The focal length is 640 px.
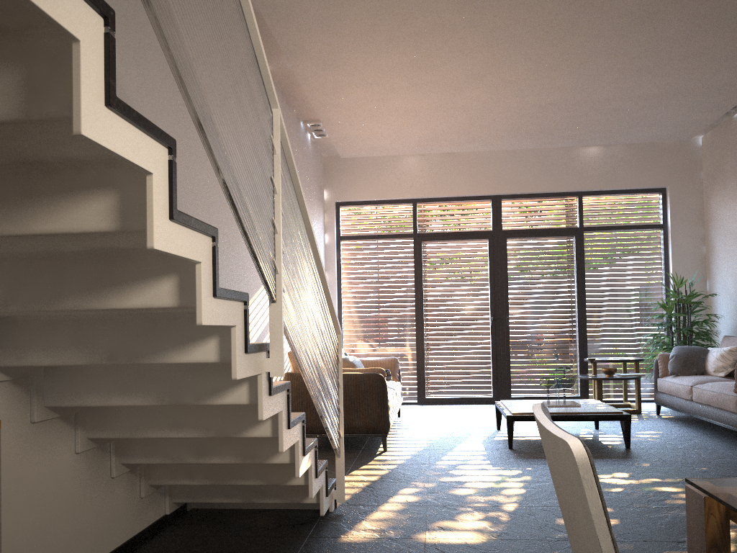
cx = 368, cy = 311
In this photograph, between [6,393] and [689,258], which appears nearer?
[6,393]

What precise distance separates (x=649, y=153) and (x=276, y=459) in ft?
25.0

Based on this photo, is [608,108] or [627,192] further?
[627,192]

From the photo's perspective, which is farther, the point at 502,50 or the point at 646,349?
the point at 646,349

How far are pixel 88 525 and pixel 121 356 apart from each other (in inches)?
43.2

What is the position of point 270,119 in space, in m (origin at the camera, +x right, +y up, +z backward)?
(-0.35, 0.69, -2.30)

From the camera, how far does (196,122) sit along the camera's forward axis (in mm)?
1599

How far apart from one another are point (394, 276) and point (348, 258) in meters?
0.71

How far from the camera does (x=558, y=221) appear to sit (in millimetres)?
8886

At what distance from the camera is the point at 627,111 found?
708cm

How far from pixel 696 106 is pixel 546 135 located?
1652mm

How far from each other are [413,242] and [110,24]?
7.94 m

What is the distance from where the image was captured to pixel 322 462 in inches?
137

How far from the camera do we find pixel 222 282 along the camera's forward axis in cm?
461

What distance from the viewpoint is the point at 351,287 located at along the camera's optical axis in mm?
9162

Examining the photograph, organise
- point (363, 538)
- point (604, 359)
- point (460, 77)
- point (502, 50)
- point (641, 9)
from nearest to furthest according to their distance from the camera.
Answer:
point (363, 538), point (641, 9), point (502, 50), point (460, 77), point (604, 359)

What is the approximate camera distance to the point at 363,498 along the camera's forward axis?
401 cm

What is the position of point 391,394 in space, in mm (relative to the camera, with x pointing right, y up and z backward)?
(228, -813, -6220)

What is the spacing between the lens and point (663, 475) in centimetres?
445

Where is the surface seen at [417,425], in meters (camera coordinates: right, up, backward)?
(0.54, -1.26, -7.05)

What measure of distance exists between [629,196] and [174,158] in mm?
8415

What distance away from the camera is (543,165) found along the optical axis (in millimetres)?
8757

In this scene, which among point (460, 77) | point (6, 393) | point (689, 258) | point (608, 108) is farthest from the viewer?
point (689, 258)
